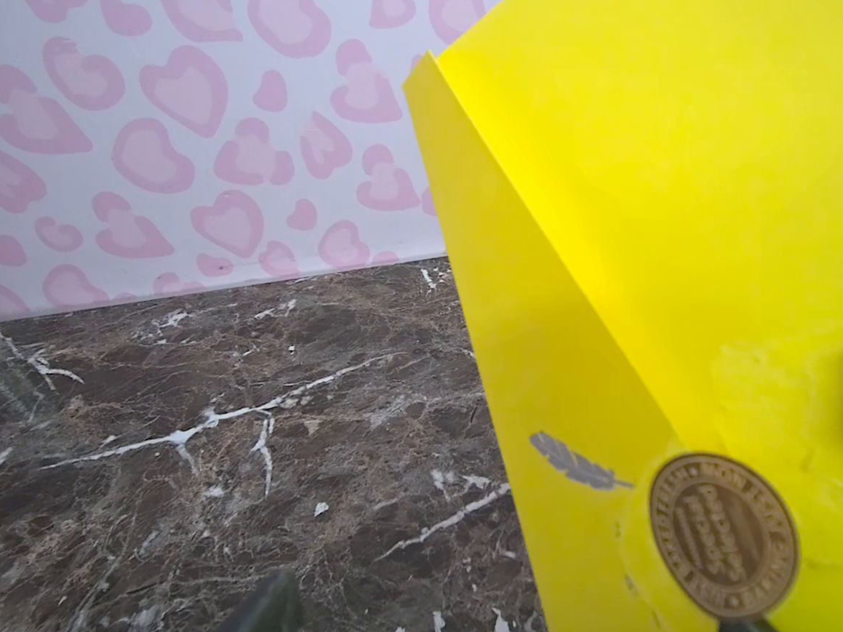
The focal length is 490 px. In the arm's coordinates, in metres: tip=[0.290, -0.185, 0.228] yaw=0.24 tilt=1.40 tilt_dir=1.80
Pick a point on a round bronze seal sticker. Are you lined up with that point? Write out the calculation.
Round bronze seal sticker: at (721, 536)
Spot straight below the gripper: below the image
Error right in the image: about 0.034 m
Error up in the image: about -0.006 m, after correcting for the viewing angle (in raw pixels, the point is above the landing spot)
Image right, in the arm's axes = (cos(yaw), sin(yaw)) = (cos(0.24), sin(0.24)) = (0.971, 0.238)
Image up, in the arm's axes = (-sin(yaw), cos(yaw)) = (-0.238, 0.971)
Move = error right * image right + error up * image up = 0.034 * (0.971, 0.238) + (-0.006) * (-0.238, 0.971) = (0.034, 0.002) m
Goal = tip + move = (0.290, -0.185) + (0.034, 0.002) = (0.324, -0.183) m
Length of the move = sqrt(0.034^2 + 0.002^2) = 0.034 m
Lined up (within 0.02 m)? 0.034 >= 0.02, so no
